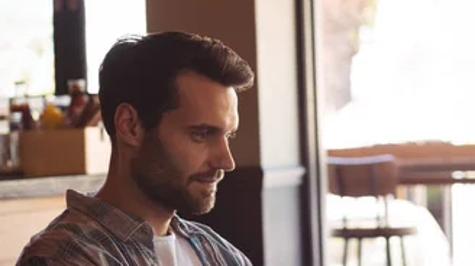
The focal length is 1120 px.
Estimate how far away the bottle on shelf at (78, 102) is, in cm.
385.4
